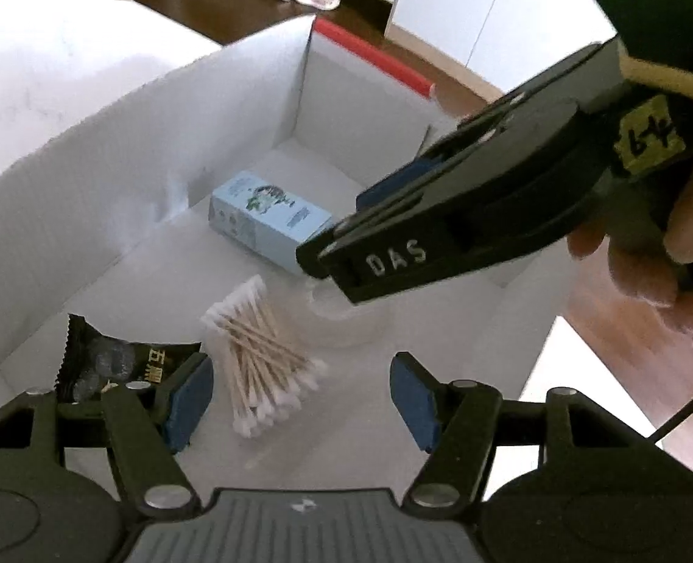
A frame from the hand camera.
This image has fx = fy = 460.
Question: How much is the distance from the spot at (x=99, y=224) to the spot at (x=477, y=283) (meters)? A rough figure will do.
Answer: 0.27 meters

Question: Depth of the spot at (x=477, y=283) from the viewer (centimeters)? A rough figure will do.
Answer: 34 centimeters

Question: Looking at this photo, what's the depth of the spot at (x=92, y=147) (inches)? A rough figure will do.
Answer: 8 inches

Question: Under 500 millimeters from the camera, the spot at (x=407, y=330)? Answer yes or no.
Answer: yes

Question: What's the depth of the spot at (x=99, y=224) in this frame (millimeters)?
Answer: 242 millimeters

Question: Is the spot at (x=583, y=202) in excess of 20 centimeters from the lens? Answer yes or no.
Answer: no

